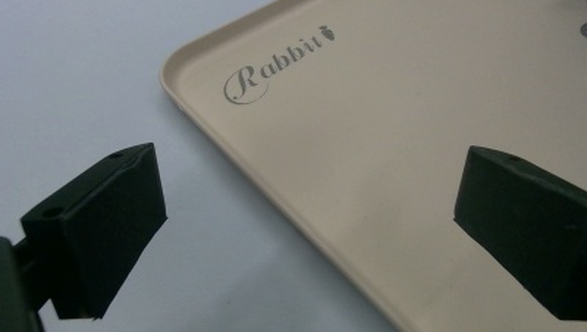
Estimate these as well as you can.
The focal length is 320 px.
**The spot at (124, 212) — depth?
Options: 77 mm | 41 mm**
77 mm

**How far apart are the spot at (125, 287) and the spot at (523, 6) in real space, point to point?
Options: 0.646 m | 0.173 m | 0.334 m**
0.334 m

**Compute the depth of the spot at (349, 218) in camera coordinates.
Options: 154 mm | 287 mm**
154 mm

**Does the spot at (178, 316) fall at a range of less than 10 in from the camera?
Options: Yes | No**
Yes

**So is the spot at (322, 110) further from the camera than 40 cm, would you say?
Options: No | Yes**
No

